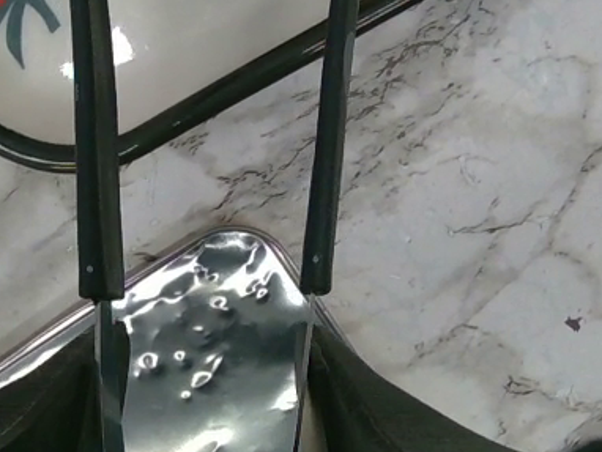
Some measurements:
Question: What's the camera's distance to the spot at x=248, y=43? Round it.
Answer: 0.19 m

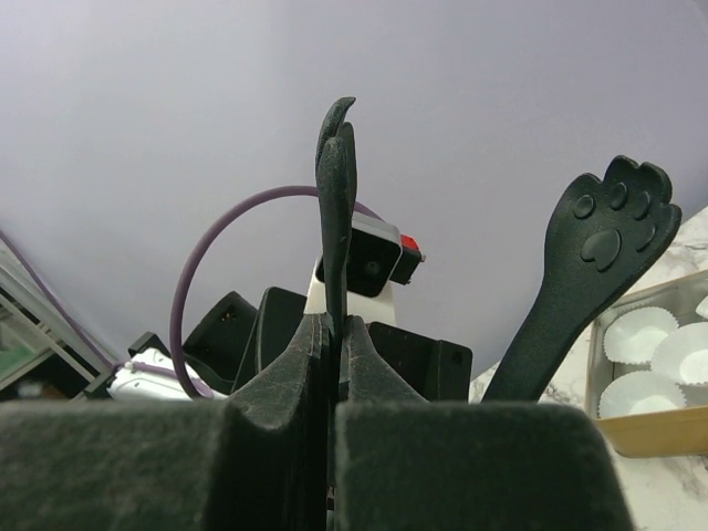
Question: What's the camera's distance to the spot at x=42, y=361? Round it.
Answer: 2.48 m

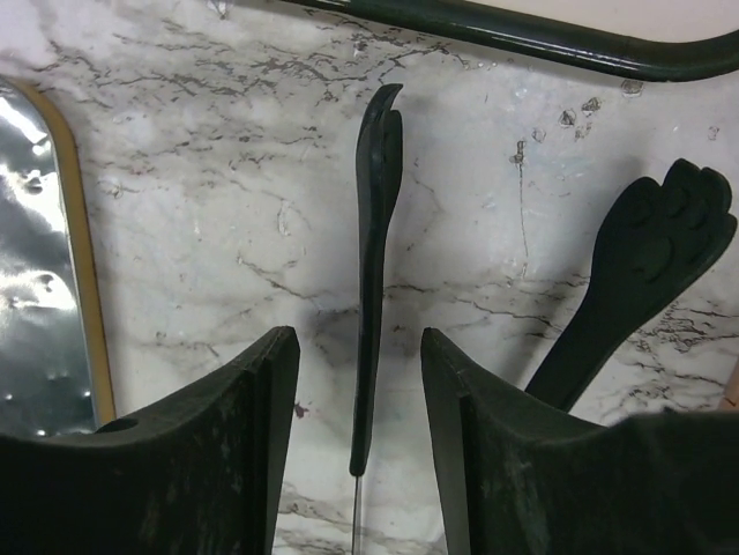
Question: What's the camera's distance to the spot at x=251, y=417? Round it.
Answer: 0.10 m

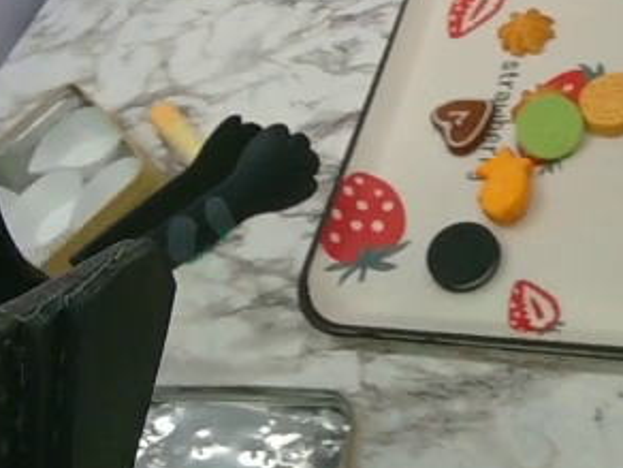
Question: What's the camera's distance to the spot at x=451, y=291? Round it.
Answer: 0.51 m

